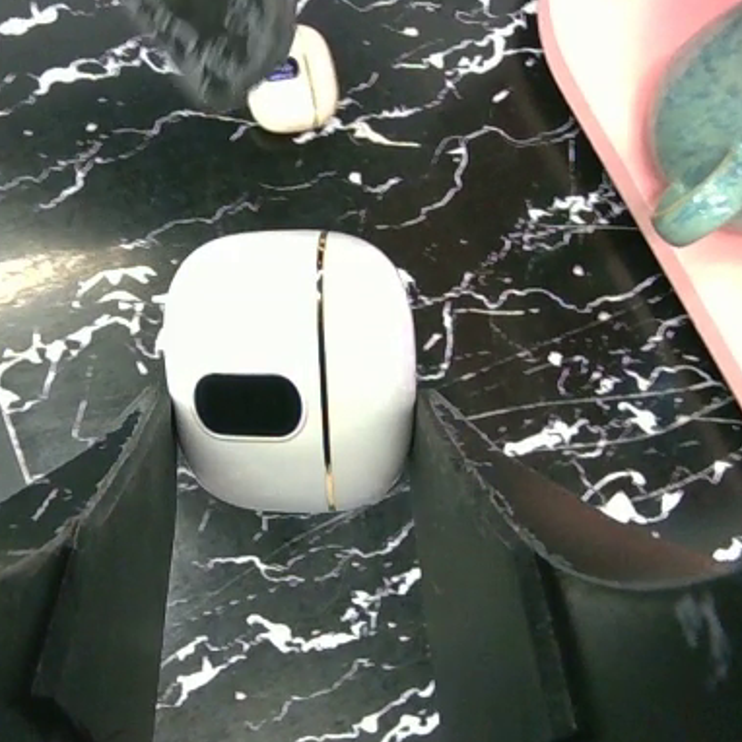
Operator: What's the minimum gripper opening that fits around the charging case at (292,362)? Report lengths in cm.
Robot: Roughly 4.3 cm.
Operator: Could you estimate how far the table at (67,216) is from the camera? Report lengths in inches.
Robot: Roughly 14.3 in from the viewpoint.
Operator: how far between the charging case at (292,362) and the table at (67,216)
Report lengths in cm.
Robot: approx 26.7 cm
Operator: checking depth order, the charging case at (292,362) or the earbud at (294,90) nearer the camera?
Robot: The charging case is the nearer one.
